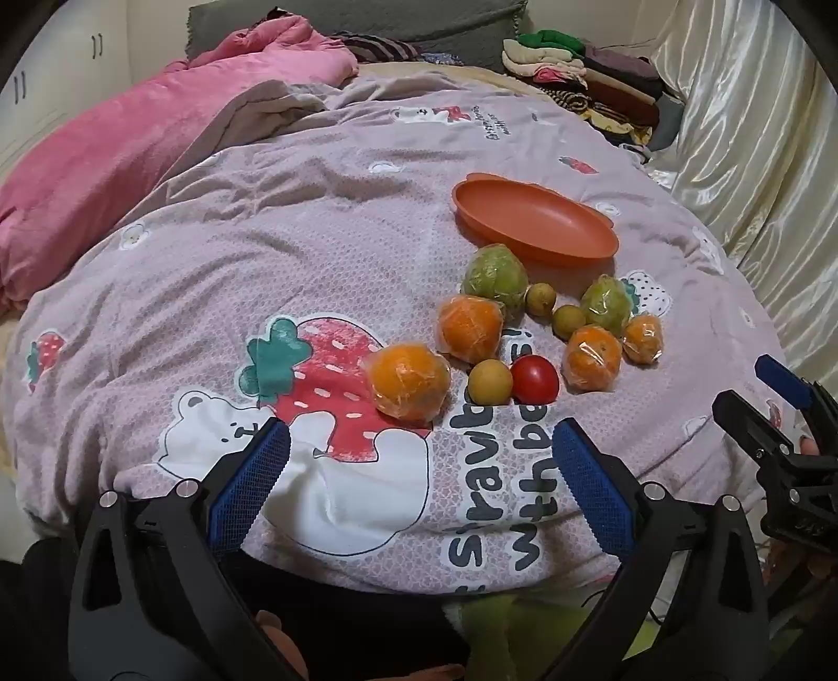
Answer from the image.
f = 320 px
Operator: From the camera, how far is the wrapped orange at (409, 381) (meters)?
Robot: It's 0.148 m away.
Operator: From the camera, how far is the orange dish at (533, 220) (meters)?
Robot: It's 0.287 m away.
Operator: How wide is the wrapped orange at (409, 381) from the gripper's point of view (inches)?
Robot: About 1.6 in across.
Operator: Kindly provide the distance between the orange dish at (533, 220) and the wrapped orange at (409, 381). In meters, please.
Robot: 0.225 m or so.
